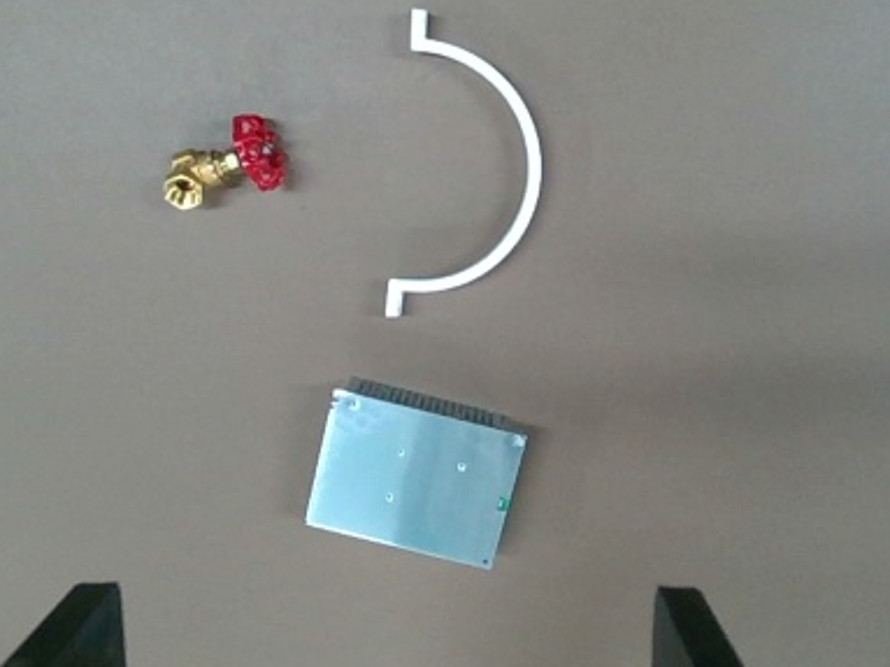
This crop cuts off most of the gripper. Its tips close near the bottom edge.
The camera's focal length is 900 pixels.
Estimate how much forward motion is left before the fingertips draw level with the grey metal box @ (417, 477).
=> Roughly 0.427 m
does the gripper's pointing line pass within 0.04 m of the grey metal box @ (417, 477)
Answer yes or no.
=> No
